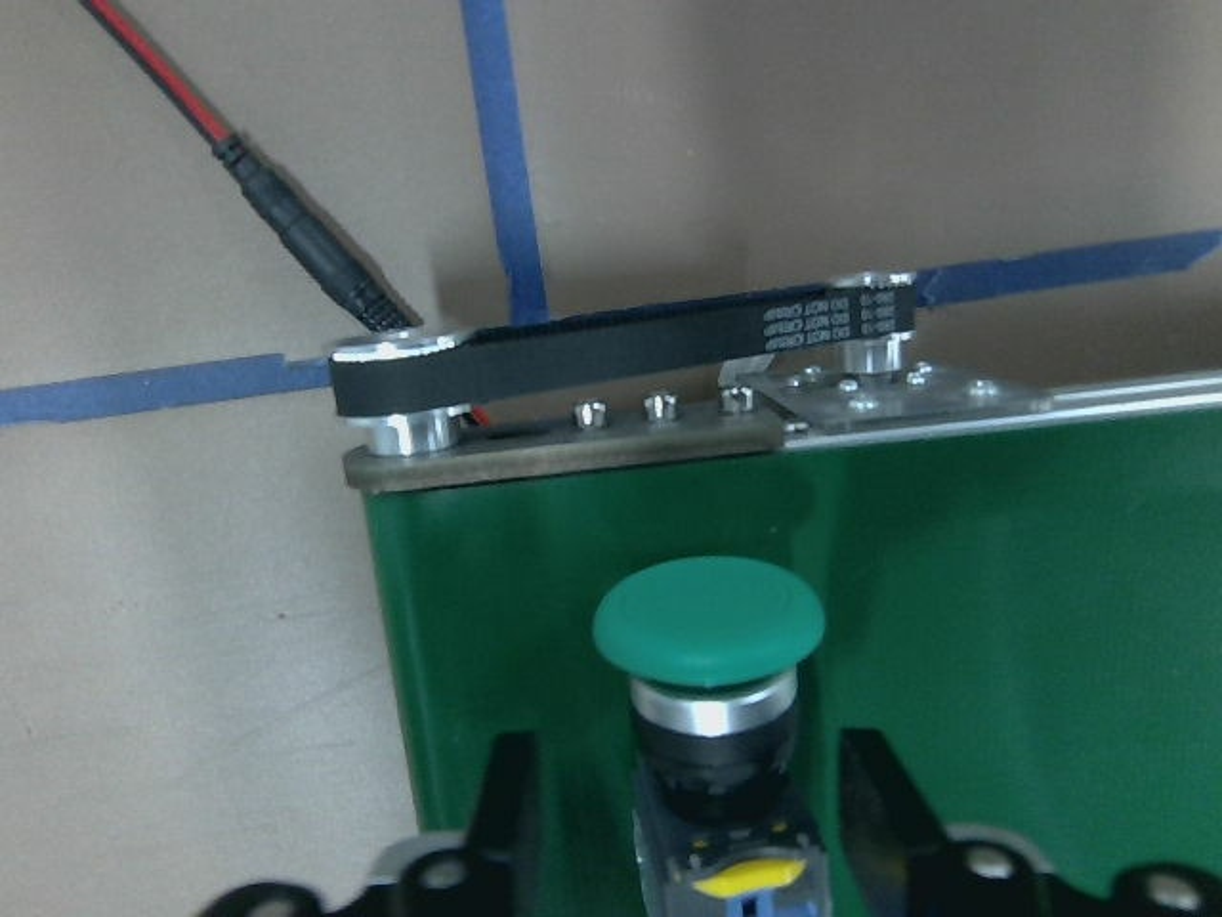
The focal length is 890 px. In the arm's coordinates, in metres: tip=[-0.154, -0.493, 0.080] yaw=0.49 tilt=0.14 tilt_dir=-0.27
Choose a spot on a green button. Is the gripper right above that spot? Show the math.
Green button: pixel (694, 621)
Where the gripper would land: (684, 779)
Gap right in the image ≈ 0.000 m
Gap up in the image ≈ 0.034 m
Image right, in the arm's axes = (cos(yaw), sin(yaw)) = (cos(0.49), sin(0.49)) = (0.882, 0.471)
Image up, in the arm's axes = (-sin(yaw), cos(yaw)) = (-0.471, 0.882)
Move = gap right × image right + gap up × image up = 0.000 × (0.882, 0.471) + 0.034 × (-0.471, 0.882) = (-0.016, 0.030) m
Target = tip + move = (-0.154, -0.493) + (-0.016, 0.030) = (-0.170, -0.463) m
Length of the move = √((-0.016)² + 0.030²) = 0.034 m
Lined up (within 0.02 m)? 0.034 ≥ 0.02, so no
